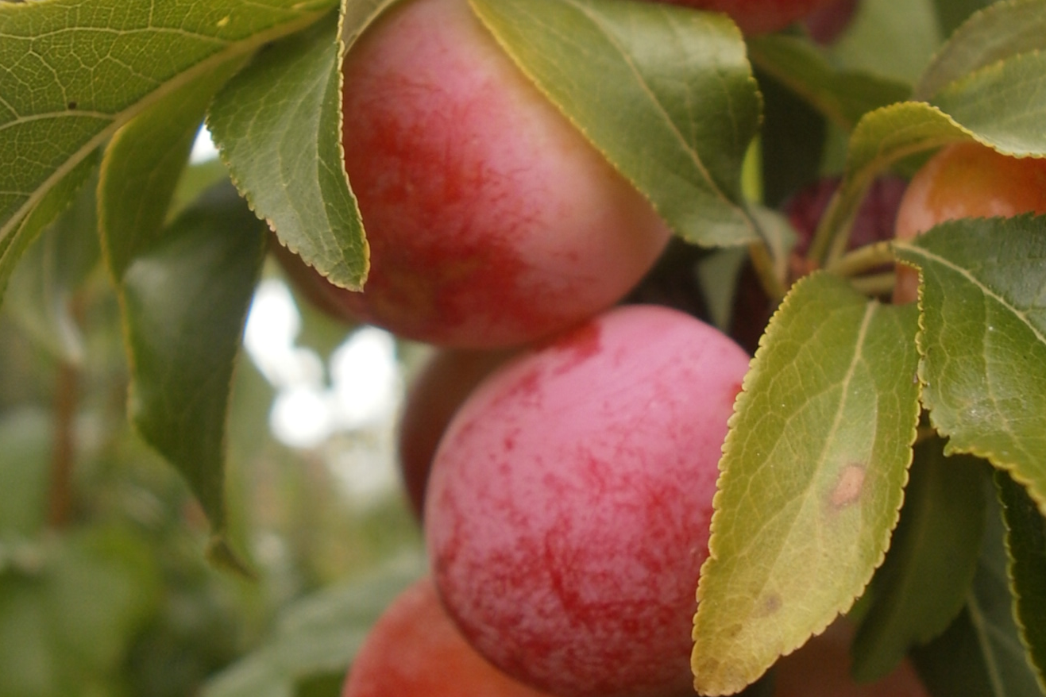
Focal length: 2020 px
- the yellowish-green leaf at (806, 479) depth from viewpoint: 22 centimetres
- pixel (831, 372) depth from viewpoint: 23 centimetres
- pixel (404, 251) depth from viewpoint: 25 centimetres
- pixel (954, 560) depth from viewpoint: 25 centimetres
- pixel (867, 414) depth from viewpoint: 22 centimetres
